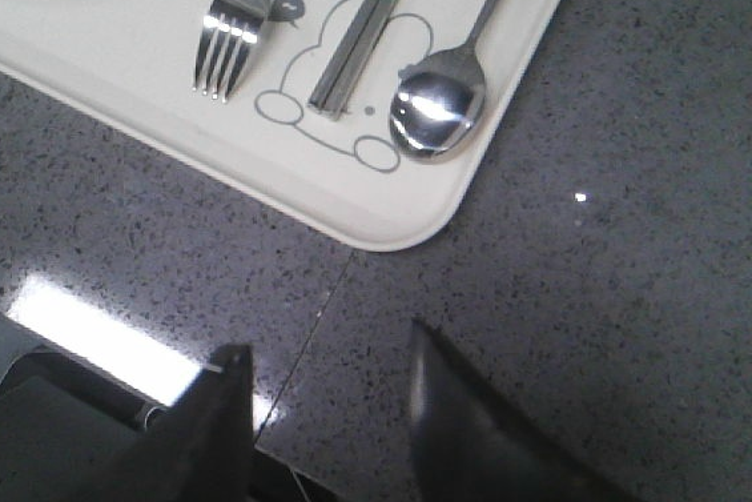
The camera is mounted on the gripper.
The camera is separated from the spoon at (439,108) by 0.271 m.
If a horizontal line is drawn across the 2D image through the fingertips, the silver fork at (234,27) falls above it.
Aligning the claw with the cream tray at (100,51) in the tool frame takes 0.103 m left and 0.034 m up.
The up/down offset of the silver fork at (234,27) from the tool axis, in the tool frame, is 0.045 m up.
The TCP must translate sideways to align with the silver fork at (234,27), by 0.043 m left.
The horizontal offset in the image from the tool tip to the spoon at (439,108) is 0.044 m right.
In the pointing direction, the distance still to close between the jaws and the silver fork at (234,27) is 0.200 m.
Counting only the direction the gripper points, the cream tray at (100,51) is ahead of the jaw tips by 0.200 m.
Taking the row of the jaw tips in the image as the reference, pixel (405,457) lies below it.
